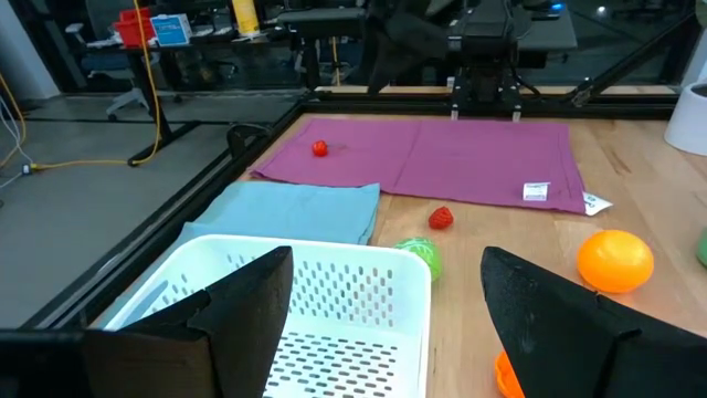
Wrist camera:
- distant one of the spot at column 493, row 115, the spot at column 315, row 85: spot at column 315, row 85
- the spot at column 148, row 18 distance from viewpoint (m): 2.065
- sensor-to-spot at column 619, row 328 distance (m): 0.060
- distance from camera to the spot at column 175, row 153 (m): 2.665
